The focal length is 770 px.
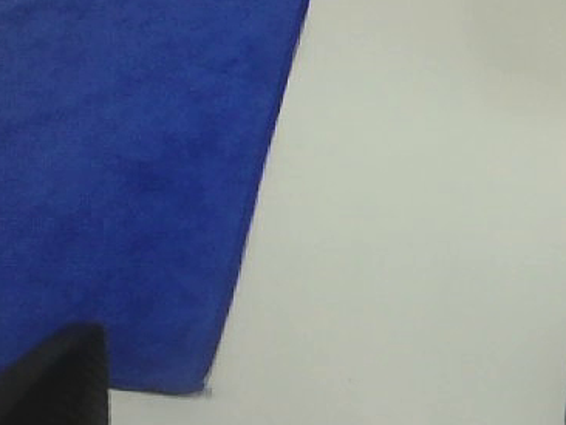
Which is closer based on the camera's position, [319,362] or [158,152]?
[319,362]

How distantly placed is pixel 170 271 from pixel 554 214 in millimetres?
212

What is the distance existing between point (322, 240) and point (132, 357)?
11.5 cm

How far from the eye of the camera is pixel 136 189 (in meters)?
0.447

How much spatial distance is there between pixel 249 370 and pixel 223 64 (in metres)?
0.213

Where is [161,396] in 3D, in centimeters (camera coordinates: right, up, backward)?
(-5.7, -8.6, -37.5)

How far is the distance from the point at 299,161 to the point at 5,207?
0.165 metres

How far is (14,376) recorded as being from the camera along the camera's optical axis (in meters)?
0.101

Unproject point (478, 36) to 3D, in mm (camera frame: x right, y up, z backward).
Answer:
(132, 119, -511)

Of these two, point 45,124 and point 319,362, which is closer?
point 319,362

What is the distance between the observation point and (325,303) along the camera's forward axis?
399mm

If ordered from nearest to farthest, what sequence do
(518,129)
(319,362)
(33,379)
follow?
(33,379), (319,362), (518,129)

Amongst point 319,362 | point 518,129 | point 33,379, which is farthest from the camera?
point 518,129

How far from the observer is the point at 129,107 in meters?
0.483

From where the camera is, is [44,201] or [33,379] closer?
[33,379]

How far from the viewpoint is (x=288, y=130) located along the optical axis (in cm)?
46.9

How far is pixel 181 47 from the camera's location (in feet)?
1.685

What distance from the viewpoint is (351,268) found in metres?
0.410

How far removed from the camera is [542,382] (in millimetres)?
366

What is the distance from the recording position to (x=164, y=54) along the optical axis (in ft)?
1.671

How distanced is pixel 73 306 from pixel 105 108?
0.136 meters

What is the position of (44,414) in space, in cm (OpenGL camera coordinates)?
(-2.9, -2.5, -9.9)

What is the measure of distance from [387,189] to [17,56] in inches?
10.12
